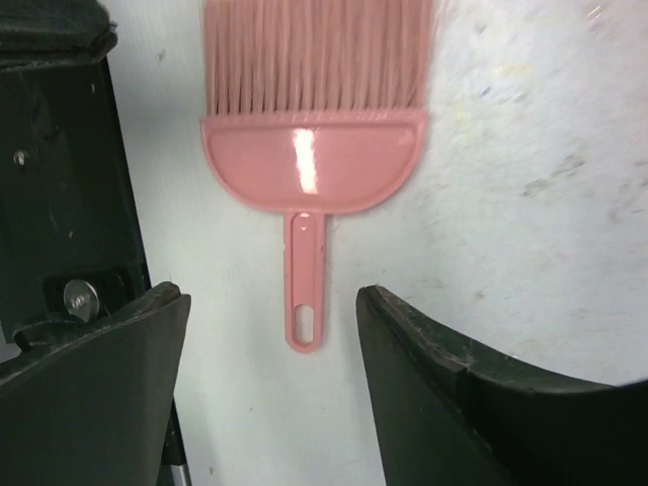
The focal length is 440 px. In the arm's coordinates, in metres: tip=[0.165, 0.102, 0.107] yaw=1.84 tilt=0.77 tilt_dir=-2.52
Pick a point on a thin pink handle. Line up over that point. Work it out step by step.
Thin pink handle: at (304, 223)
Where the gripper would land: (330, 247)
Error right in the picture ≈ -0.015 m
Error up in the picture ≈ 0.012 m
Picture right, in the arm's axes = (cos(yaw), sin(yaw)) = (cos(1.84), sin(1.84)) = (-0.266, 0.964)
Picture up, in the arm's axes = (-sin(yaw), cos(yaw)) = (-0.964, -0.266)
Move = error right × picture right + error up × picture up = -0.015 × (-0.266, 0.964) + 0.012 × (-0.964, -0.266) = (-0.008, -0.018) m
Target = tip + move = (0.165, 0.102) + (-0.008, -0.018) = (0.157, 0.084) m
Length of the move = √((-0.008)² + (-0.018)²) = 0.01970 m
Already lined up (within 0.02 m)? 0.01970 < 0.02, so yes
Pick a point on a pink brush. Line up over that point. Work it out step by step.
Pink brush: at (312, 124)
Where the gripper would land: (330, 247)
Error right in the picture ≈ -0.011 m
Error up in the picture ≈ 0.066 m
Picture right, in the arm's axes = (cos(yaw), sin(yaw)) = (cos(1.84), sin(1.84)) = (-0.266, 0.964)
Picture up, in the arm's axes = (-sin(yaw), cos(yaw)) = (-0.964, -0.266)
Move = error right × picture right + error up × picture up = -0.011 × (-0.266, 0.964) + 0.066 × (-0.964, -0.266) = (-0.061, -0.028) m
Target = tip + move = (0.165, 0.102) + (-0.061, -0.028) = (0.104, 0.074) m
Length of the move = √((-0.061)² + (-0.028)²) = 0.067 m
Already lined up (within 0.02 m)? 0.067 ≥ 0.02, so no
